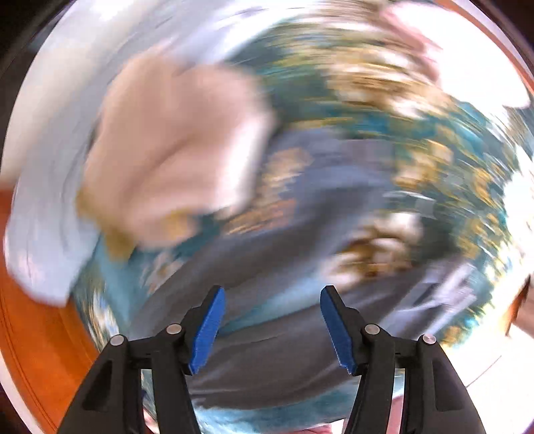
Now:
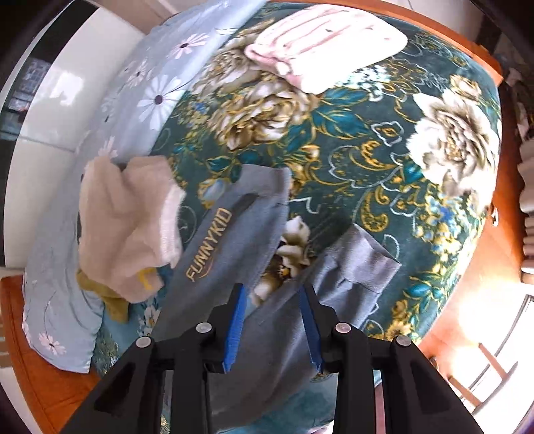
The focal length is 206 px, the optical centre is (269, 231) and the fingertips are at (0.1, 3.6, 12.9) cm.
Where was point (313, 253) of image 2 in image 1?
[417, 259]
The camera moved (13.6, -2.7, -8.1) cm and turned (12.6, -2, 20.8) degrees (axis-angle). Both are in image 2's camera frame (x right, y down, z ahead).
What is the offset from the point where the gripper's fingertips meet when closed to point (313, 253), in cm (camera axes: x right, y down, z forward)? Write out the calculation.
Match in image 1: (417, 259)
Lens distortion: too large to triangulate
Depth: about 30.2 cm
Right of the camera: about 6.7 cm
Down from the camera: about 3.3 cm
From the fingertips = (right, down, depth) - fingertips = (6.7, 3.3, 30.2) - (0.1, 3.6, 12.9) = (6.6, -0.3, 17.3) cm
Between the fingers? no
